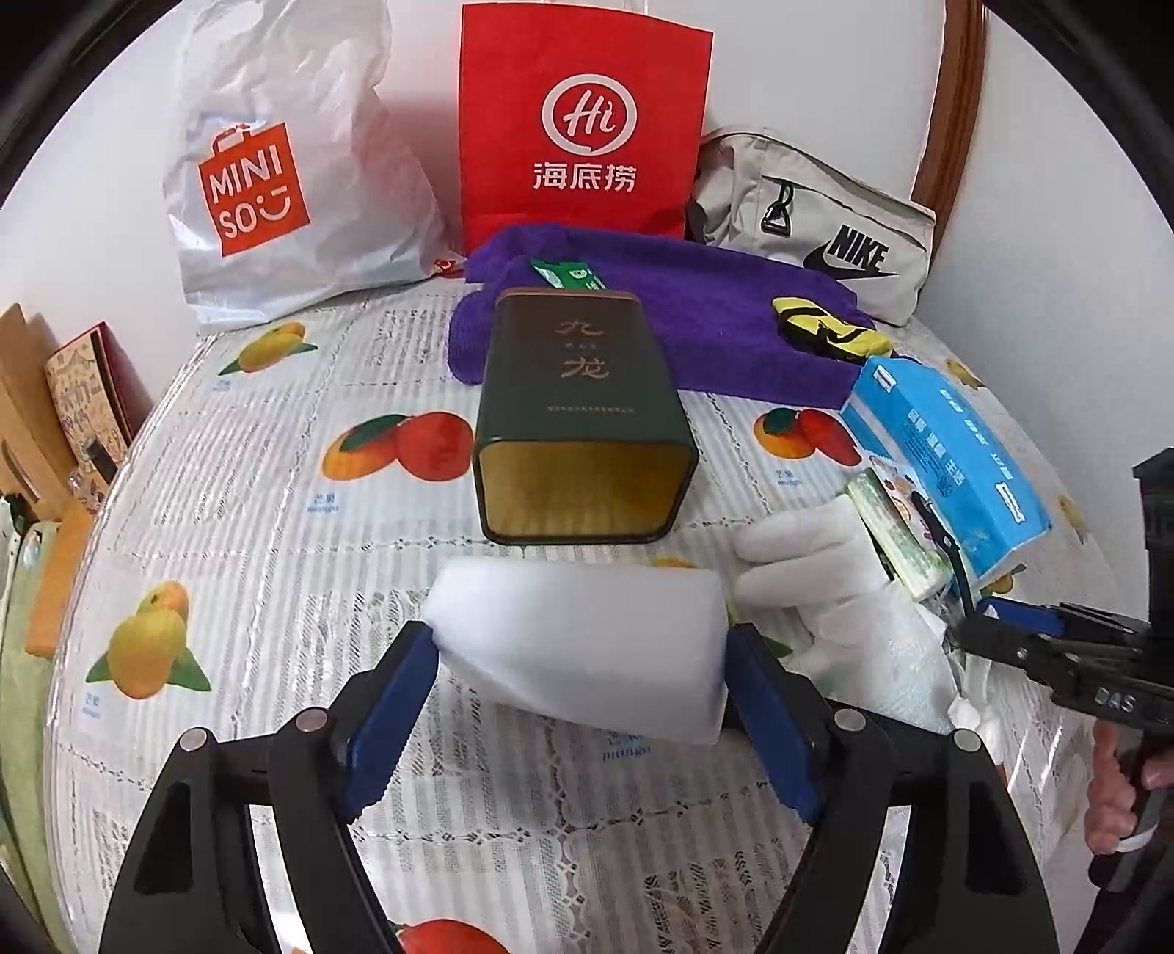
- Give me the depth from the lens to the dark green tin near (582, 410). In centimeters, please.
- 16 cm.
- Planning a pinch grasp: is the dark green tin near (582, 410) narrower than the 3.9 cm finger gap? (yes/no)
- No.
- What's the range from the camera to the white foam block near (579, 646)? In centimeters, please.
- 11 cm.
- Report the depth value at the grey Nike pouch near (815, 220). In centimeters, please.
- 36 cm.
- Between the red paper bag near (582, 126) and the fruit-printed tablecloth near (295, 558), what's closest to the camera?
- The fruit-printed tablecloth.
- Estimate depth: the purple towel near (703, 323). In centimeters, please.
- 33 cm.
